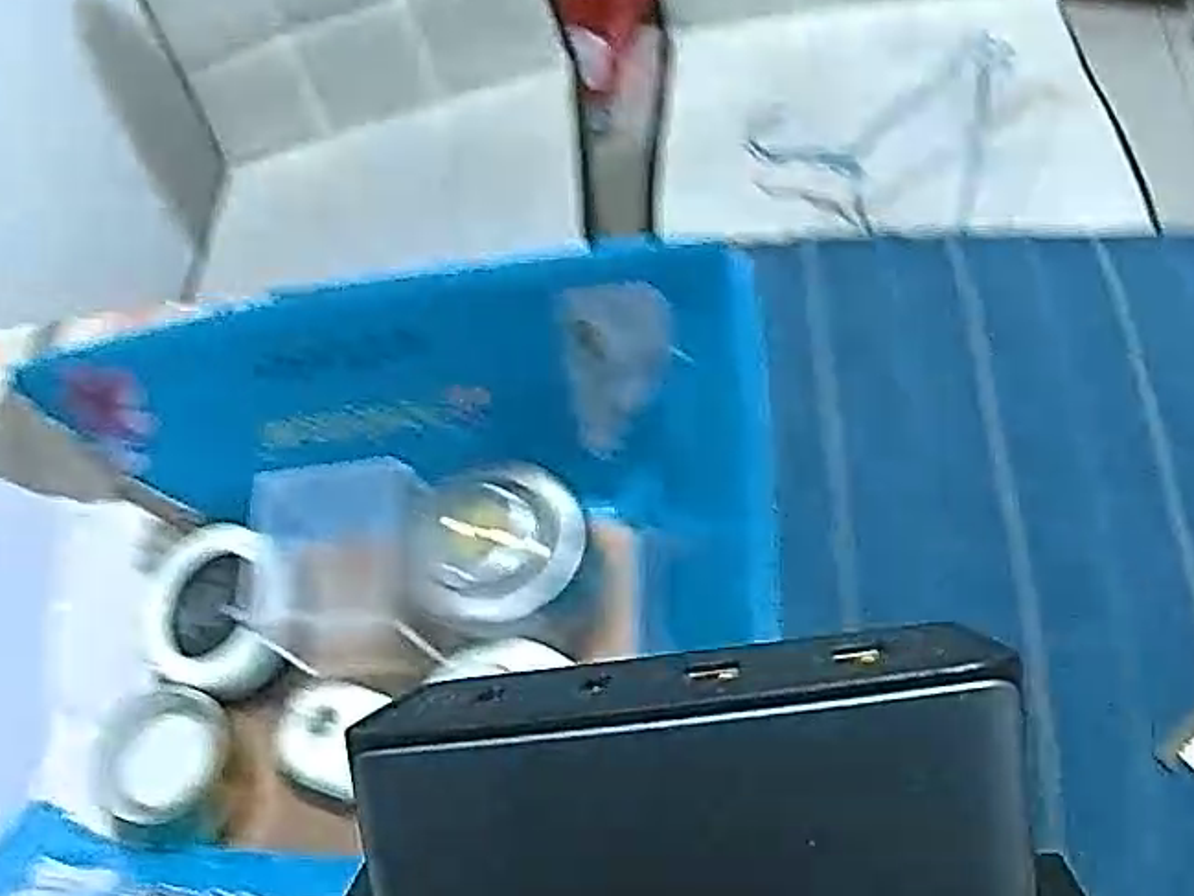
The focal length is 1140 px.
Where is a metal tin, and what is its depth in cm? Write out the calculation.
Pixel: (505, 541)
Opposite edges: (413, 550), (587, 550)
Size in pixels = 587 - 413 = 174 px
True size: about 6.5 cm
Depth = focal length * true size / size in pixels = 1140 * 6.5 / 174 = 42.6 cm
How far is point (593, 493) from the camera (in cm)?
45.7
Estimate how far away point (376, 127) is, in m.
1.10
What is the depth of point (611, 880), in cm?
9.2
